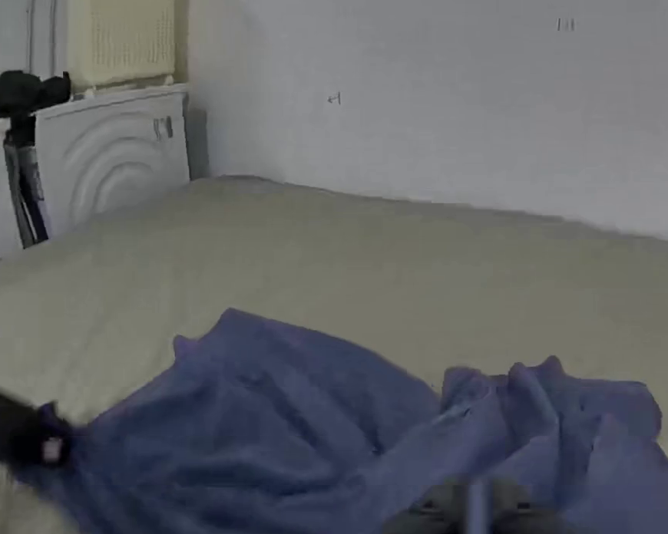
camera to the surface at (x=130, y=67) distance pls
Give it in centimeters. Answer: 138.7 cm
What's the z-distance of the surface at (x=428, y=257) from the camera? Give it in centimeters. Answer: 72.0 cm
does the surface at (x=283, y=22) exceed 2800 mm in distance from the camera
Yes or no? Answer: no
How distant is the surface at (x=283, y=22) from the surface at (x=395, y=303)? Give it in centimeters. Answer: 107.8 cm
